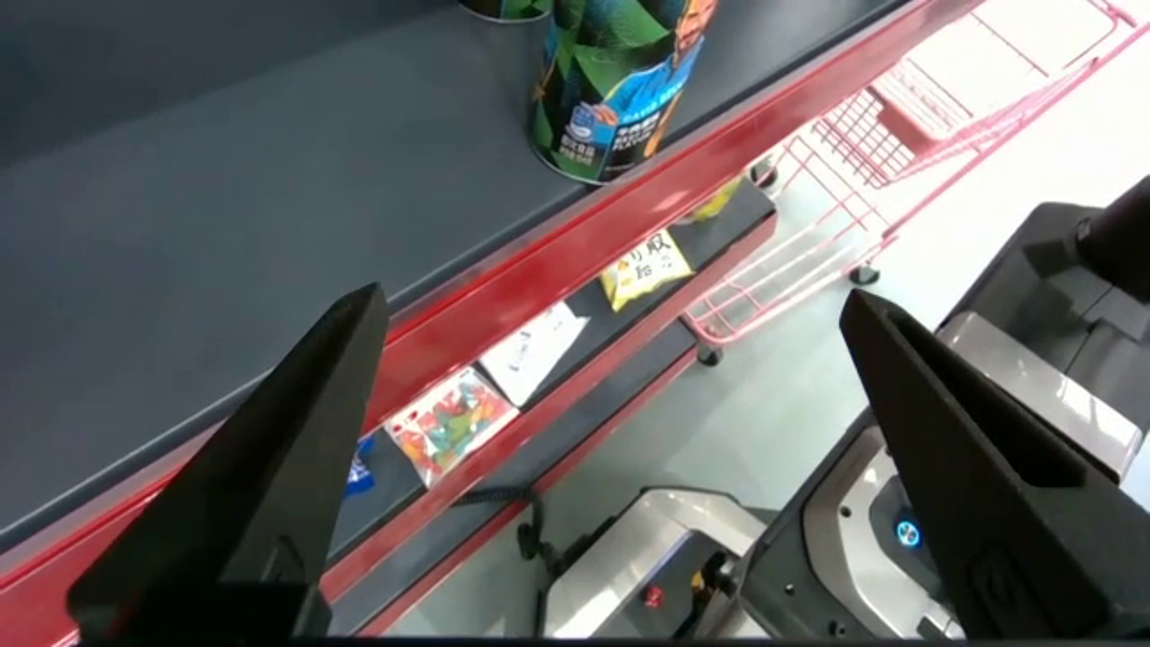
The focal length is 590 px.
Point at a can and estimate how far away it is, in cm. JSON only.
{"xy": [624, 44], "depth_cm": 22.7}
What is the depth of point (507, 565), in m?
1.061
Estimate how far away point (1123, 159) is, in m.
2.036
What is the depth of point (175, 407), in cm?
20.7
